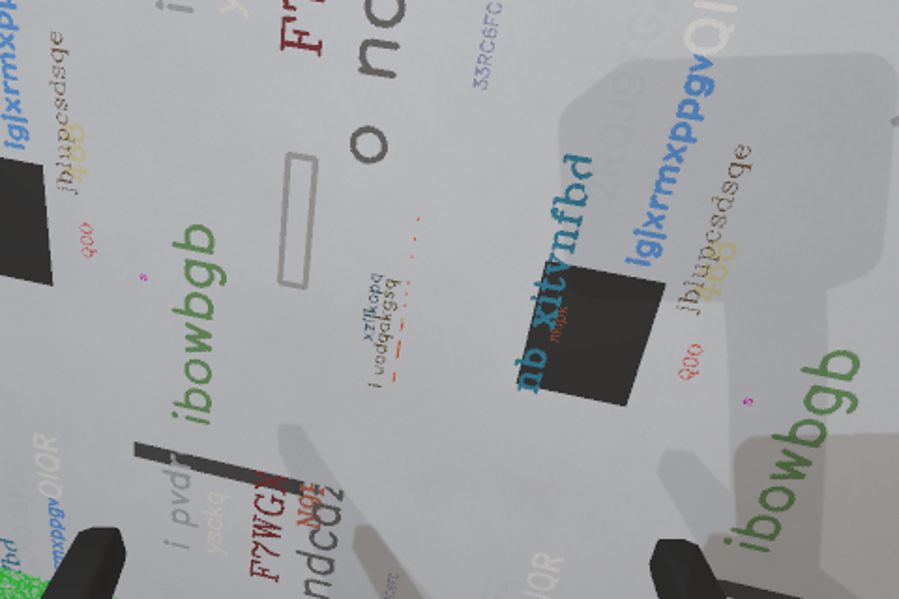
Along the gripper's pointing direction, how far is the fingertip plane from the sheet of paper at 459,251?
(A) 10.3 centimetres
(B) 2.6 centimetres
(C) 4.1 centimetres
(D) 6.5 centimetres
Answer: (D) 6.5 centimetres
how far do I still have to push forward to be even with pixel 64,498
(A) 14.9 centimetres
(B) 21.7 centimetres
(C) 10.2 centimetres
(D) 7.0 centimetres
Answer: (D) 7.0 centimetres
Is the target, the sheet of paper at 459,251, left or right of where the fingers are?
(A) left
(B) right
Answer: (B) right
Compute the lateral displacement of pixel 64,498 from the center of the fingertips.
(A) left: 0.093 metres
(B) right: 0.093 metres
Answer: (A) left: 0.093 metres
